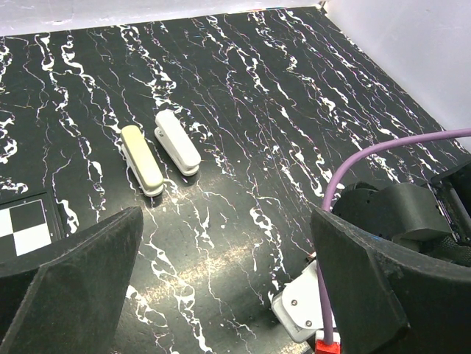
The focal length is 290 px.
- how far left-right is the checkerboard card relative to the hand
(Unit: cm) Round it. Positive means left.
= 25
- Does reaching the white stapler at (171, 134) mean moving the hand left or right?
= left
- What is the projected distance from the fingertips to the white stapler at (171, 134) along the approach direction? (Unit: cm) Round it.
= 25
